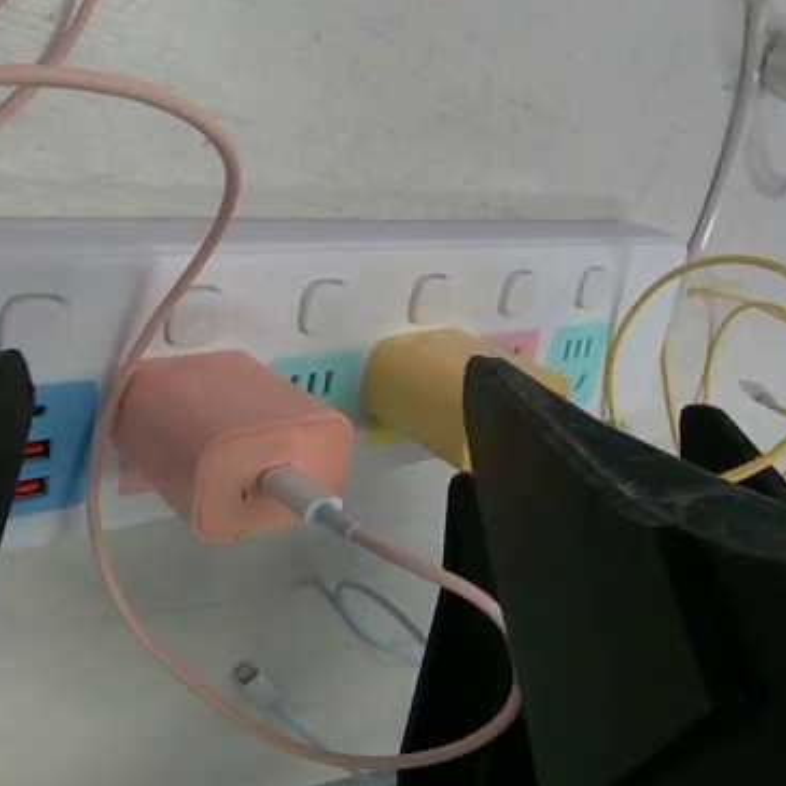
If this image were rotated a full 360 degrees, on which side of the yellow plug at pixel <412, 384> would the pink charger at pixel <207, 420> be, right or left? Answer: left
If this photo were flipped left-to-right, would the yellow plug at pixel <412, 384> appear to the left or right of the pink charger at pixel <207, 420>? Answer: left
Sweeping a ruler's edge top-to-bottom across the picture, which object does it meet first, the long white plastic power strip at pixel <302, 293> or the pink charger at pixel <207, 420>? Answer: the long white plastic power strip
